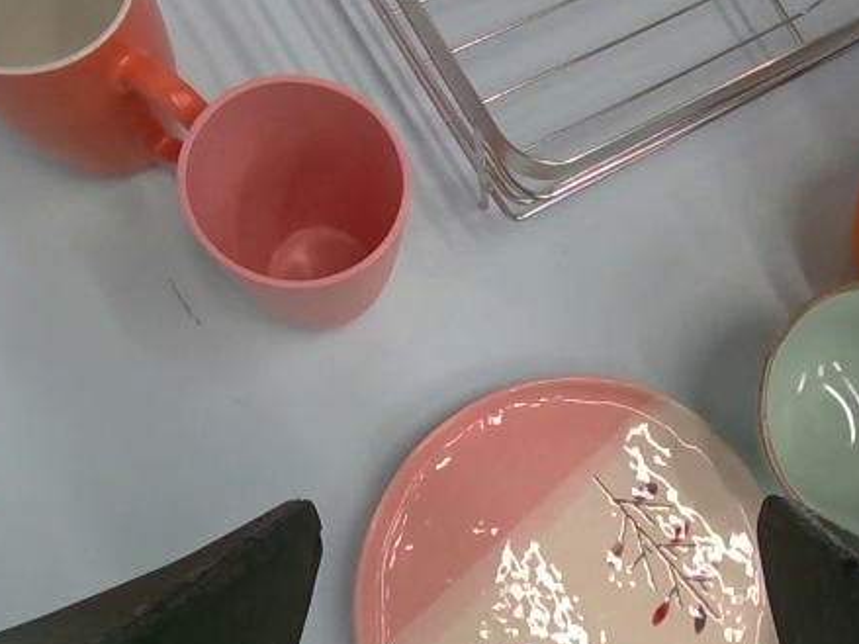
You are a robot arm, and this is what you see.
**If this photo were turned upside down, would the paler cup located at <294, 198> show up to the right or left of the handled cup located at <30, 42>?**
left

**If your eyes travel up the frame, which of the handled cup located at <30, 42> or the paler cup located at <294, 198> is the final one they meet?**
the handled cup

**If the paler cup located at <294, 198> were removed, would the number of items to the left of the gripper, from the camera's view, go down?**
yes

